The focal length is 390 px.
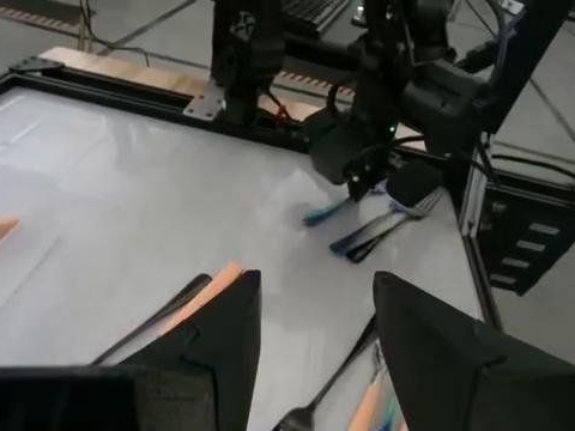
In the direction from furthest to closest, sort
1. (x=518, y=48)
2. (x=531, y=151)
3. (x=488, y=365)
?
(x=531, y=151)
(x=518, y=48)
(x=488, y=365)

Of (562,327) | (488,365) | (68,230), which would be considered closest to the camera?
(488,365)

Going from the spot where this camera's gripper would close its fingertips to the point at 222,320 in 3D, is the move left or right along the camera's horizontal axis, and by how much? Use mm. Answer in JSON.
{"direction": "left", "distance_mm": 21}

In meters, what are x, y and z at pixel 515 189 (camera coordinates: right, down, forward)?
(0.370, -0.042, 0.630)

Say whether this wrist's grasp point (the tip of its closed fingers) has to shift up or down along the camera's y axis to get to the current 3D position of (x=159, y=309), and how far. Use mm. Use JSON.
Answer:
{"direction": "down", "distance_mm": 69}

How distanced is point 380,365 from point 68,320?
289 millimetres

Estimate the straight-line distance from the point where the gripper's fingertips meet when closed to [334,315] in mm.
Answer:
306

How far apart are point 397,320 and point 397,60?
1.125 ft

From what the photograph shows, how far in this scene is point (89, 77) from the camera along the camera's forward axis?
0.655 m

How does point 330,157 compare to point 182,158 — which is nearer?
point 330,157

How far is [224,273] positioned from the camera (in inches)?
15.64

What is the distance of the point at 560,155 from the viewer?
2.627m

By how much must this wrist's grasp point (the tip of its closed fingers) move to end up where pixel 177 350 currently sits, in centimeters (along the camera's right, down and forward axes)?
(-2.7, 0.1, -4.8)

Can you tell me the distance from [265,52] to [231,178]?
0.181 meters

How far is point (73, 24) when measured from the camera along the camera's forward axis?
9.964 ft

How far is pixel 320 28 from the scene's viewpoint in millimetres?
885

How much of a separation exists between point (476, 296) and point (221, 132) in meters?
0.433

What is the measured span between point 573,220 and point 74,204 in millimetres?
732

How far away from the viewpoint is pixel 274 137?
0.619 metres

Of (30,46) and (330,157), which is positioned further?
(30,46)

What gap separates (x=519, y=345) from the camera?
0.213ft

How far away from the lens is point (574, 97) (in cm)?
349.2

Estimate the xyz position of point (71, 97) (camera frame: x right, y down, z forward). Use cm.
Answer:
(-34.8, -19.0, 61.9)

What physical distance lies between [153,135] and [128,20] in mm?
3208

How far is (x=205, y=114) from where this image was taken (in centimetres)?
62.2

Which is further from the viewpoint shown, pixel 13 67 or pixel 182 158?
pixel 13 67

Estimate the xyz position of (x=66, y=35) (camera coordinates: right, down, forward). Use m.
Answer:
(-1.650, -1.345, 2.867)
